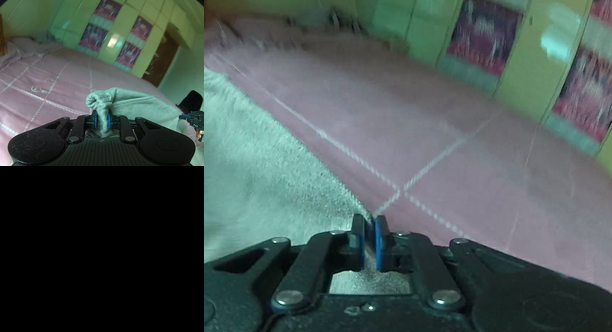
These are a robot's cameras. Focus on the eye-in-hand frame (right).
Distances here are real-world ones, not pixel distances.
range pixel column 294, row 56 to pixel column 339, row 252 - 779mm
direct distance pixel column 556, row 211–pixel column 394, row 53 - 1033mm
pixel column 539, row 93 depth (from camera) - 1545mm
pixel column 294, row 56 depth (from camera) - 703mm
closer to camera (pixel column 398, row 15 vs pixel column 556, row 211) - pixel column 556, row 211
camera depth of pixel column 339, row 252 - 92mm
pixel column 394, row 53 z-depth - 1194mm
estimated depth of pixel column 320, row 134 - 407mm
